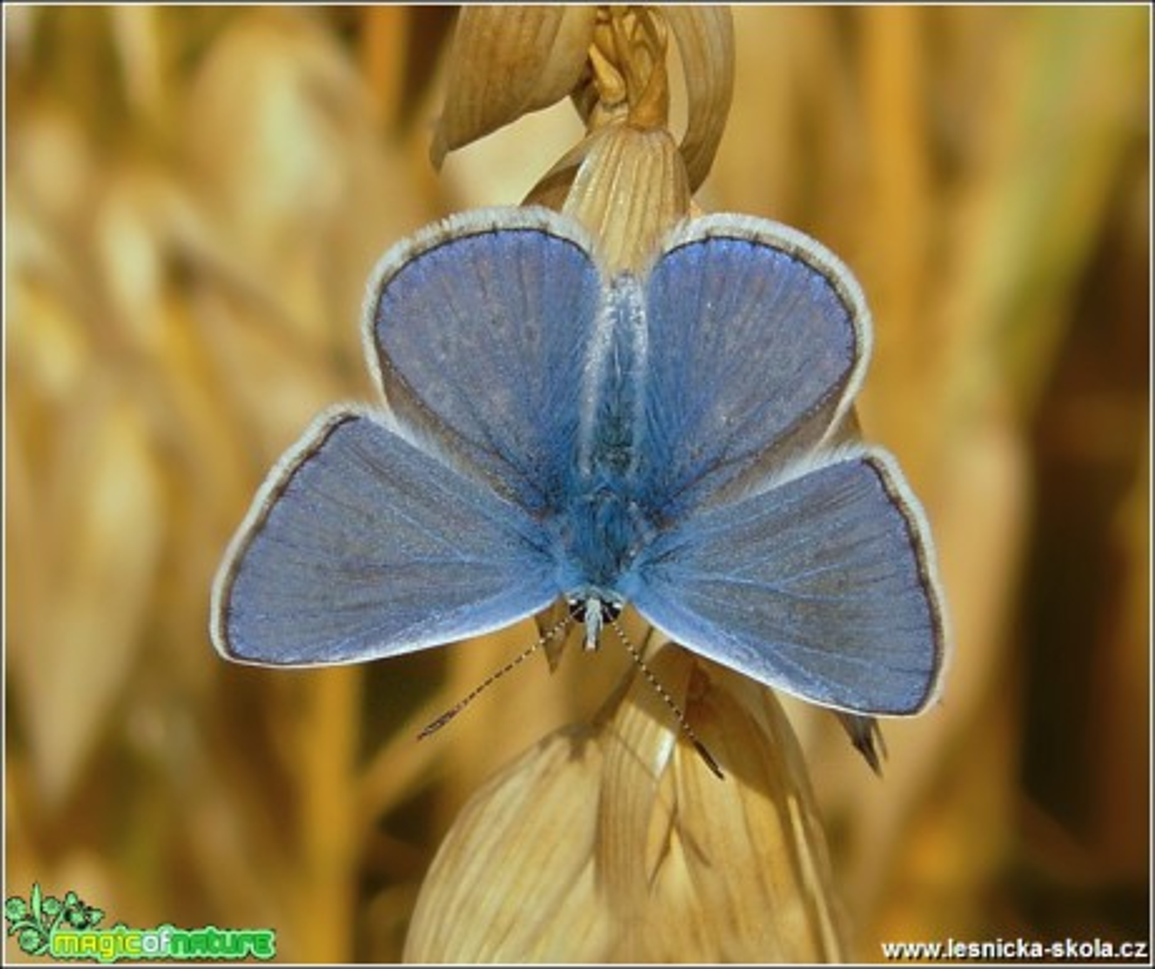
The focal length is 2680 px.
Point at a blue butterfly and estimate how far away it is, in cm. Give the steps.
Pixel: (603, 465)
Endpoints: (282, 460), (900, 475)
Size in pixels = √((900 - 282)² + (475 - 460)²) = 618 px
Actual size ≈ 2.6 cm
Distance from the camera = focal length · actual size / size in pixels = 2680 · 2.6 / 618 = 11.3 cm
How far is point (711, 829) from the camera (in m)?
0.114
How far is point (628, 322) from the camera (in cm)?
11.7
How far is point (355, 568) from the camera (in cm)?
11.1
